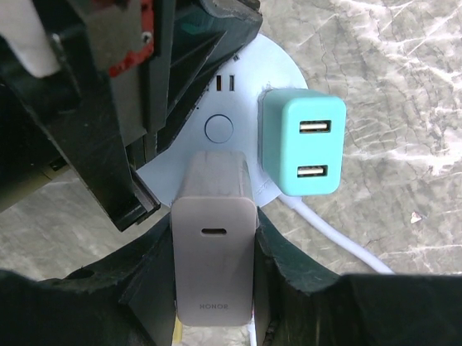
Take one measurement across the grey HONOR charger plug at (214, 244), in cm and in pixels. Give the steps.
Physical size ≈ 7.4 cm
Endpoints: (214, 151), (214, 325)
Apparent size = 325 − 151 = 174 px
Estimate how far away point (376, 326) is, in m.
0.030
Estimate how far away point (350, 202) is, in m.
0.202
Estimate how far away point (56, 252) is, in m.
0.194
